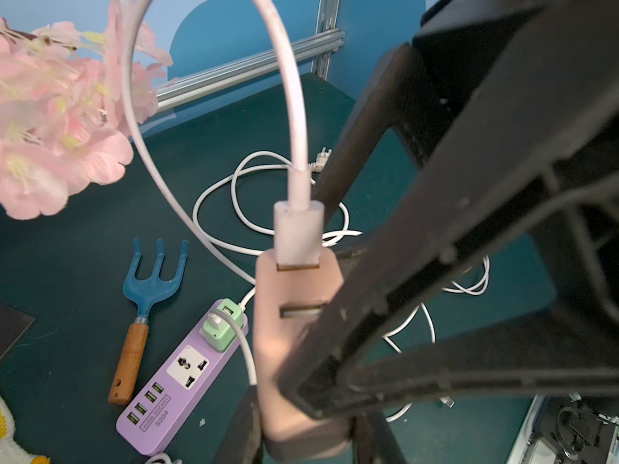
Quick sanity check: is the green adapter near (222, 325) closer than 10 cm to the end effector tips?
no
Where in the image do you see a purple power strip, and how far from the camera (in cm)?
(175, 414), 30.1 cm
